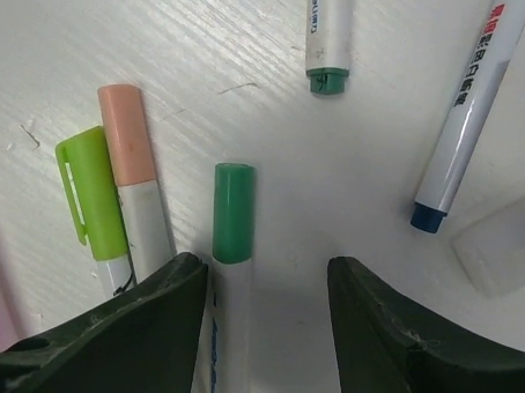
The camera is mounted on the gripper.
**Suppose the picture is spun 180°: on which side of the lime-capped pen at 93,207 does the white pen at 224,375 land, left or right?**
left

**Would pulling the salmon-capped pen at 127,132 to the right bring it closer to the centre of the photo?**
yes

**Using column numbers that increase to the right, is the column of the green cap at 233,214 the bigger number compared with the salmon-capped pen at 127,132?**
yes

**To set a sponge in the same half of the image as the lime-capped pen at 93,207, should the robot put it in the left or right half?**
left

